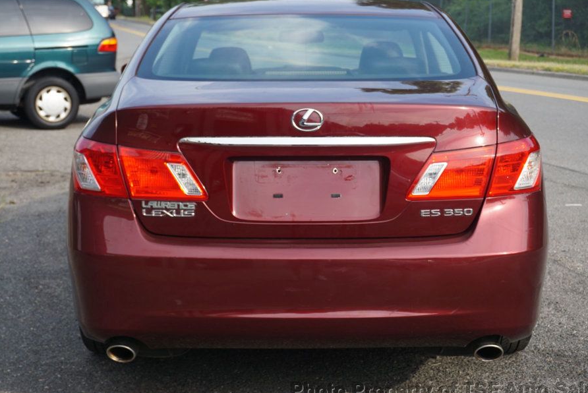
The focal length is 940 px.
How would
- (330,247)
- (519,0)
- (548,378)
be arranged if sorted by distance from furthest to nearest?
(519,0), (548,378), (330,247)

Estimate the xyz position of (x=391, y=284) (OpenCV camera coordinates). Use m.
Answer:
(0.33, 0.30, 3.19)

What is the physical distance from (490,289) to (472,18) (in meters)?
35.5

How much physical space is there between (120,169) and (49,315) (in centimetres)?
163

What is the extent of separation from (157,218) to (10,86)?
9301 mm

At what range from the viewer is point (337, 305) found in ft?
10.5

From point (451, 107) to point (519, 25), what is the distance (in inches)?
1031

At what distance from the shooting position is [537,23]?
1261 inches

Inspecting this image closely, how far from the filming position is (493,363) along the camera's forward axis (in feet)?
13.1

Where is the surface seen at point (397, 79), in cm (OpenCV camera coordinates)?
(40, -45, 361)

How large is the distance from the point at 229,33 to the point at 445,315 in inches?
64.4

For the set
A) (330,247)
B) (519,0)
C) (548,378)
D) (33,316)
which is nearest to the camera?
(330,247)

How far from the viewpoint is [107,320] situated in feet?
10.9

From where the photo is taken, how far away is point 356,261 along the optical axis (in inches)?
125

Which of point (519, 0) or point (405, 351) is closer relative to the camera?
point (405, 351)

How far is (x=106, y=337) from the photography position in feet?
11.1

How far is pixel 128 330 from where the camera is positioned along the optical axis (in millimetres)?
3315

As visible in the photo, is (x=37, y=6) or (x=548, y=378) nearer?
(x=548, y=378)

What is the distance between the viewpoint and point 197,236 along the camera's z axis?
3.24 metres

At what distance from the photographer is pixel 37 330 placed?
4416 millimetres

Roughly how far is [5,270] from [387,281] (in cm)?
306

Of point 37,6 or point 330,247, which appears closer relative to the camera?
point 330,247

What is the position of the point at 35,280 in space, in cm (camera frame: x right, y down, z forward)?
(-144, 47, 526)
